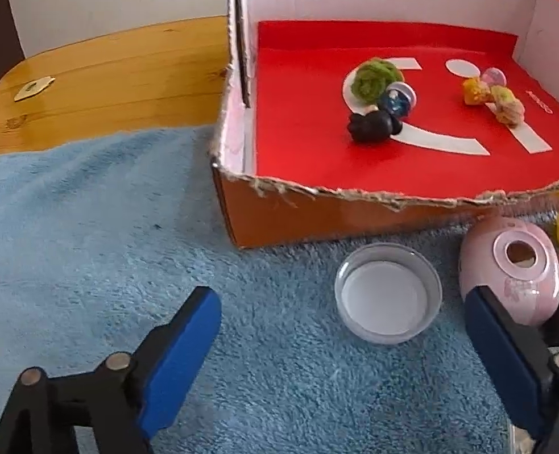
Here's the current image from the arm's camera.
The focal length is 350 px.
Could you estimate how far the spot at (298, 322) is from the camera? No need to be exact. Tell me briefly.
130 mm from the camera.
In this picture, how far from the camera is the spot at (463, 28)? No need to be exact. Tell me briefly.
251 mm or so.
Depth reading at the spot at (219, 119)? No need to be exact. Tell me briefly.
About 131 mm from the camera.
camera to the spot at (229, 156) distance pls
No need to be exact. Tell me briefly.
It's roughly 132 mm from the lens.
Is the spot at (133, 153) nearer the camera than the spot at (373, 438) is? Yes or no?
No.
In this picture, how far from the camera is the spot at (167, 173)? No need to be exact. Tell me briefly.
Close to 187 mm.
